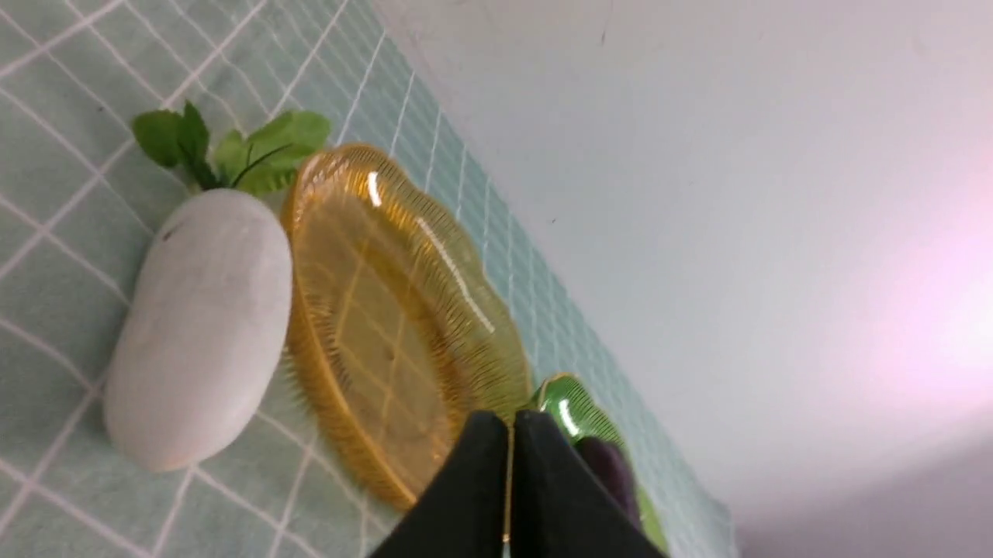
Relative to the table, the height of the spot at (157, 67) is 0 millimetres.
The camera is 207 millimetres above the table.
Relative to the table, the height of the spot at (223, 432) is 38 millimetres.
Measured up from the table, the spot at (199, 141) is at 21 millimetres.
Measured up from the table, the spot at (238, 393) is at 46 millimetres.
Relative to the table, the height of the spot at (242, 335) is 51 millimetres.
